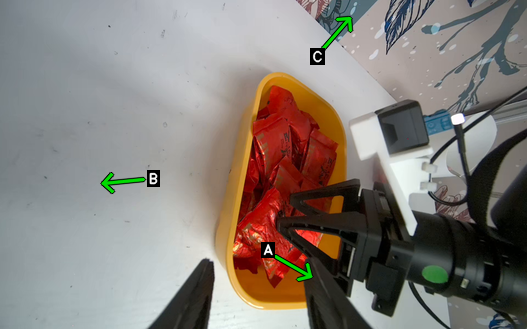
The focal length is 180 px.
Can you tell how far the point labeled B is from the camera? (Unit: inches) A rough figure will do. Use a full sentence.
The camera depth at the point labeled B is 7 inches.
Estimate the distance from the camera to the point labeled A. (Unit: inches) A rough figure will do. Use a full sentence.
The point labeled A appears at a camera distance of 3 inches.
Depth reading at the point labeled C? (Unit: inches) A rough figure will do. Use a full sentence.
Seen from the camera, the point labeled C lies at a depth of 18 inches.
